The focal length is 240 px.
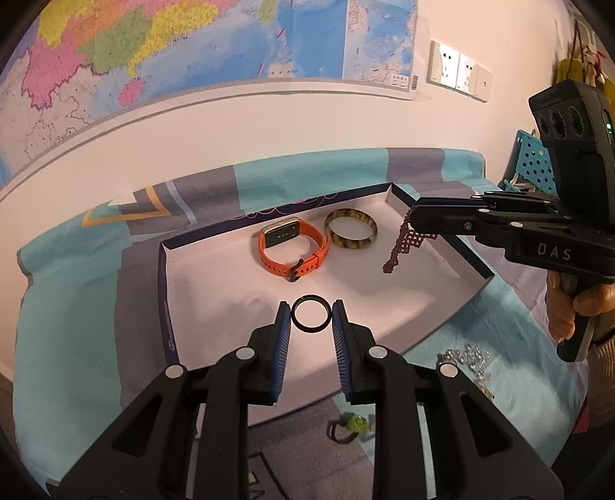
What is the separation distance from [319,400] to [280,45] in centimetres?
35.6

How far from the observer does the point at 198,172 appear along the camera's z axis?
27.9 cm

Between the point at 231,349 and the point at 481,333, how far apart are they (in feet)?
0.76

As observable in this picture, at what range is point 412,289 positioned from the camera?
21.6 centimetres

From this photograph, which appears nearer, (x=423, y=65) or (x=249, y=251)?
(x=249, y=251)

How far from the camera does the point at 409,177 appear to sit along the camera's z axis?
41.1cm

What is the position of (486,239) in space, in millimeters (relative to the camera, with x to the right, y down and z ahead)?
(99, -5, 105)

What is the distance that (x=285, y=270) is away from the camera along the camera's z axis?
0.691 ft

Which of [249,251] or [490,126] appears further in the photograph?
[490,126]

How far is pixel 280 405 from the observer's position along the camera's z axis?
138 millimetres

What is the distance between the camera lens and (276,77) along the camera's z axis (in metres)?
0.24

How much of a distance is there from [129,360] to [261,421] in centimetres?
13.0

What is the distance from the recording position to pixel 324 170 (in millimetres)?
335

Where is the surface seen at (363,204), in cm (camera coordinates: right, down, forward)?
(7.2, -5.8, 30.3)

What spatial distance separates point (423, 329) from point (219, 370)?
0.587 feet

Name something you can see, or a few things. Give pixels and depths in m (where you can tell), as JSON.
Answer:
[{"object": "black ring", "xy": [310, 314]}, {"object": "orange watch", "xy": [292, 246], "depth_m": 0.248}, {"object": "white box", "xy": [442, 277], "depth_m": 0.227}]

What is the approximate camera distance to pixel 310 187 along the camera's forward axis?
34.1 cm

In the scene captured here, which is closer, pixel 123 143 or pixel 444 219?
pixel 444 219
